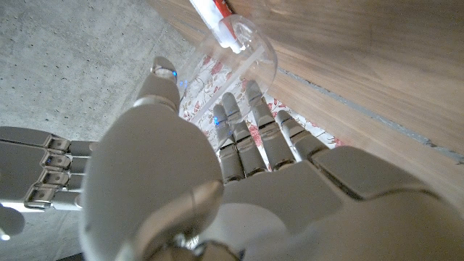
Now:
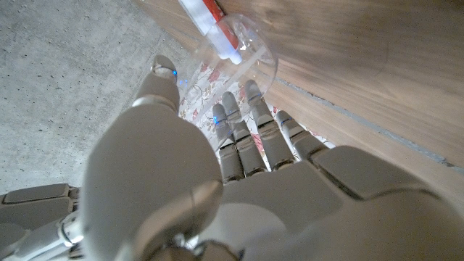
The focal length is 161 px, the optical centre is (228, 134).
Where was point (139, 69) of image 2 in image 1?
[142, 60]
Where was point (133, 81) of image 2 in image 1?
[135, 73]
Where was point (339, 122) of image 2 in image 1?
[336, 110]
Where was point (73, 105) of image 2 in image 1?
[78, 95]
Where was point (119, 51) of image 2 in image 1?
[123, 42]
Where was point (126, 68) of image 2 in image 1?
[129, 60]
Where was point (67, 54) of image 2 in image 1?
[72, 44]
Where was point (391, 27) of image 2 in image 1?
[373, 11]
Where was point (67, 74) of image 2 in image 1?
[71, 64]
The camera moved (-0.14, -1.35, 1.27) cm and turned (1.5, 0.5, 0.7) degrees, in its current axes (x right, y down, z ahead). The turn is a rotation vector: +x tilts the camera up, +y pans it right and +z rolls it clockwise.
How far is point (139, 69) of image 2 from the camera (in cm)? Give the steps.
Same point in image 1: (142, 60)
Lens distortion: small, but non-square pixels can throw off triangulation
Depth by eye ≈ 72.8 cm
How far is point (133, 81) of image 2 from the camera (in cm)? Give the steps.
Same point in image 1: (135, 73)
Lens distortion: small
Corrected for the turn = (135, 73) rotated by (-1.5, -0.5, -0.7) degrees = (133, 79)
Disparity in y = 79 - 81 = -2 px, too small to triangulate
Depth by eye ≈ 73.7 cm
